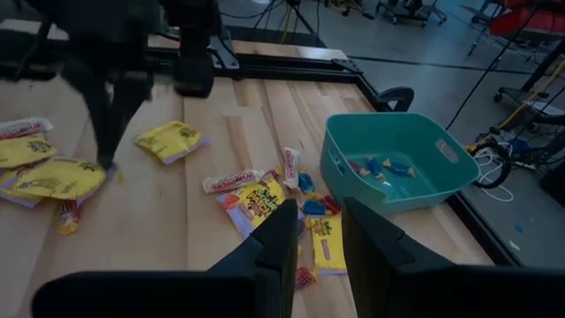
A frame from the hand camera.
Q1. Does a 10 inches opening suffice to grasp the teal bin near (399, 137) across its width? True or false?
A1. true

